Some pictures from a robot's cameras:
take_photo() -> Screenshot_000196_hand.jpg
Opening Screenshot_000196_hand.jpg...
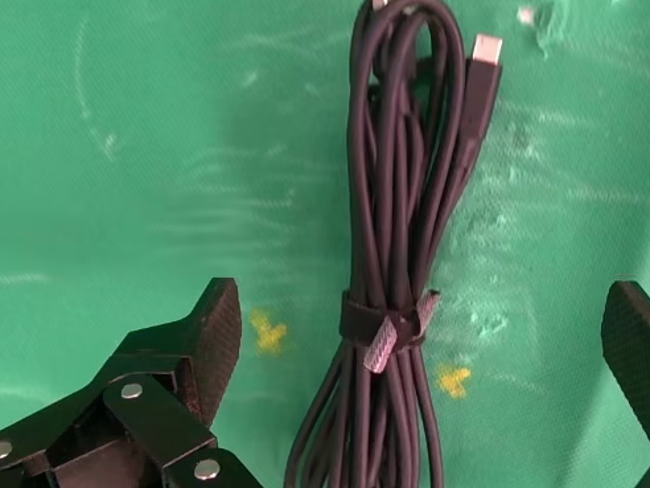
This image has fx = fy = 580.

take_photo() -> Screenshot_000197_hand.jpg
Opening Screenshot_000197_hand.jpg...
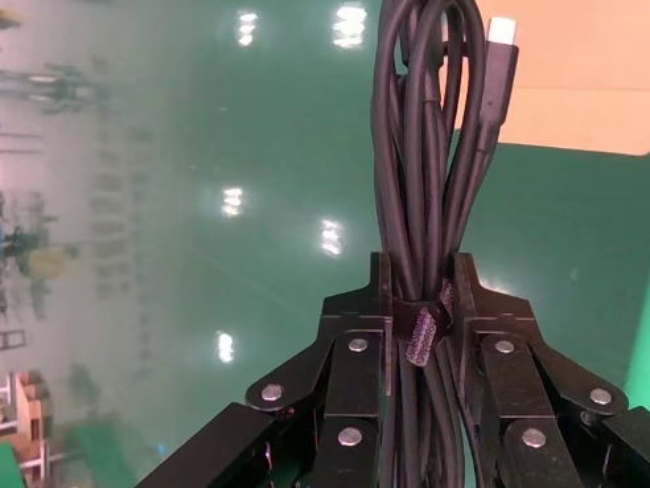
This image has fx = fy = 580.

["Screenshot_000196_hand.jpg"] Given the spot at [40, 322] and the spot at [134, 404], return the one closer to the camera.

The spot at [134, 404]

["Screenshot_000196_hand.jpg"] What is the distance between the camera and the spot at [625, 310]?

13.5 cm

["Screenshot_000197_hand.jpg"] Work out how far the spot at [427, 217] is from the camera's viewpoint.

14.8 cm

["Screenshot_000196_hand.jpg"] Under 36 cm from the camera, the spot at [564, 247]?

Yes

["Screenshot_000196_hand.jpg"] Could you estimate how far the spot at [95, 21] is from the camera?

18.1 cm

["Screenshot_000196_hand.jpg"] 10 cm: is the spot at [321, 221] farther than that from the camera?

Yes

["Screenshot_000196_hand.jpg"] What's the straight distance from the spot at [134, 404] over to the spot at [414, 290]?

8.4 cm

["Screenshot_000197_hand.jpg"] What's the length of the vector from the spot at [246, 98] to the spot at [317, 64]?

18.2 cm

